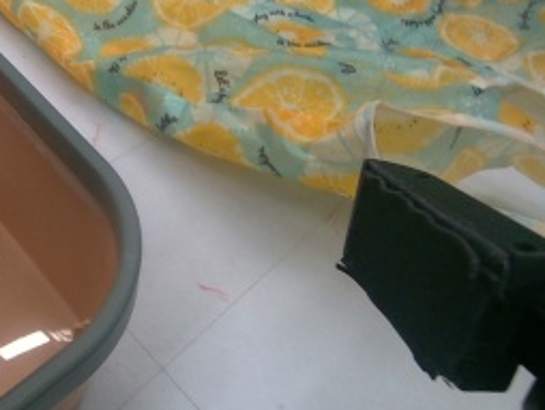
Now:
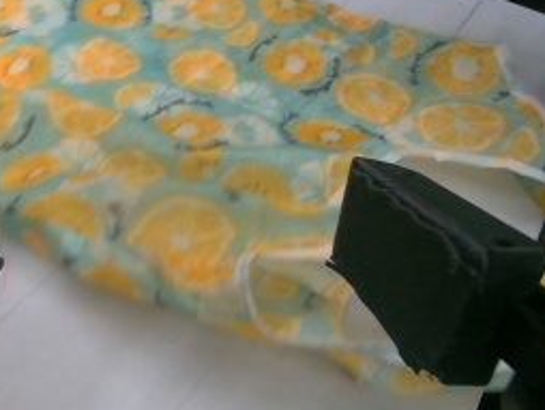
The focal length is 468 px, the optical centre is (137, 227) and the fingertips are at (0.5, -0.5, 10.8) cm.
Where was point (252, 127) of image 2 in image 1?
[354, 38]
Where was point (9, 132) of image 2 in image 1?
[112, 11]
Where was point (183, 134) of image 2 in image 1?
[283, 36]
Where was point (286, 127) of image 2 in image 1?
[387, 47]
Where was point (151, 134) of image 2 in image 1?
[252, 29]
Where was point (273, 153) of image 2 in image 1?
[379, 57]
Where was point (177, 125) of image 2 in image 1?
[276, 31]
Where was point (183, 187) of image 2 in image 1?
[294, 60]
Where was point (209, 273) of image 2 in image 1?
[322, 127]
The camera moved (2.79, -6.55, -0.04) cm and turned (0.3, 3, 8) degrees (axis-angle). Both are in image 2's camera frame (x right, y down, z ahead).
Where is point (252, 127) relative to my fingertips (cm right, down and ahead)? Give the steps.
Same point in image 1: (354, 38)
Lens distortion: small
Without the rotation = (354, 38) rotated by (-0.3, -3, -8) degrees = (297, 19)
Shift in y = 19 - 127 = -108 px
Pixels from centre = 19 - 227 = -208 px
Depth = (focal length * move down - pixels from centre * move ahead) / shift = (468 * (-6.55) - (-208) * (-0.04)) / (-108) = (-3065.4 - 8.32) / (-108) = -3073.72 / (-108) = 28.5 cm
Right of the camera = (x - centre x) * depth / focal length = (252 - 137) * 28.5 / 468 = 7.0 cm
Down from the camera = (y - centre y) * depth / focal length = (127 - 227) * 28.5 / 468 = -6.1 cm
From the fingertips = (right, down, depth) - fingertips = (7.0, -6.1, 28.5) - (0.5, -0.5, 10.8) = (6.5, -5.6, 17.7) cm
Between the fingers? no
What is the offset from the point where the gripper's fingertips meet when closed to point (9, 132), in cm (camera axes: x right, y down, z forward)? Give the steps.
Same point in image 1: (112, 11)
Lens distortion: small
Without the rotation = (112, 11) rotated by (-0.3, -3, -8) degrees = (58, 20)
Shift in y = 20 - 132 = -112 px
Pixels from centre = 20 - 227 = -207 px
Depth = (focal length * move down - pixels from centre * move ahead) / shift = (468 * (-6.55) - (-207) * (-0.04)) / (-112) = (-3065.4 - 8.28) / (-112) = -3073.68 / (-112) = 27.4 cm
Right of the camera = (x - centre x) * depth / focal length = (9 - 137) * 27.4 / 468 = -7.5 cm
Down from the camera = (y - centre y) * depth / focal length = (132 - 227) * 27.4 / 468 = -5.6 cm
From the fingertips = (right, down, depth) - fingertips = (-7.5, -5.6, 27.4) - (0.5, -0.5, 10.8) = (-8.0, -5.1, 16.6) cm
Between the fingers? no
